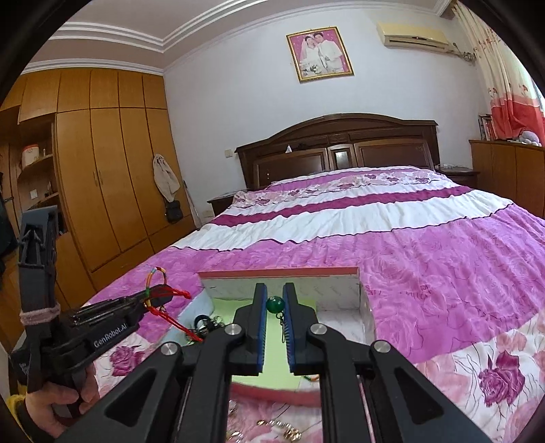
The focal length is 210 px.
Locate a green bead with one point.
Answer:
[275, 305]

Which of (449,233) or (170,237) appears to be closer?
(449,233)

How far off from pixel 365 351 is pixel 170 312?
413mm

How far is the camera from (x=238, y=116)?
1.92 meters

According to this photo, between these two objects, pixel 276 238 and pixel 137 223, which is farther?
pixel 137 223

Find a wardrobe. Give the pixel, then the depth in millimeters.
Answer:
[102,170], 1365 millimeters

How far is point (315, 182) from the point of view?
57.68 inches

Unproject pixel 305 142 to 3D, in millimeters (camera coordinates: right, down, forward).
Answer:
(305, -884, 1815)

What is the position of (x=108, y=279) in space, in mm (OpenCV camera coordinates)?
(-1480, 385, 1415)

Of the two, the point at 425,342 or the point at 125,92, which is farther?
the point at 125,92

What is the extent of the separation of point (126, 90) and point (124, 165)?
0.94 m

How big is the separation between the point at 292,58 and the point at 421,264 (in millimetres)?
2188

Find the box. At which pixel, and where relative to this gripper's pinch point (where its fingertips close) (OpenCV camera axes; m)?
(279,273), offset (0.008, 0.015, 0.167)

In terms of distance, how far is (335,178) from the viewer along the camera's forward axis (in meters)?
1.40

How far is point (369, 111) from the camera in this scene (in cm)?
153.9

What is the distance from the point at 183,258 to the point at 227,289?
36.8 cm

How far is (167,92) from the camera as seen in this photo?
2.00 m

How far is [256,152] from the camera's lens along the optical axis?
1986mm

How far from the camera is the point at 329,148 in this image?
1.73 metres

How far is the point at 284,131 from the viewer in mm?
1822
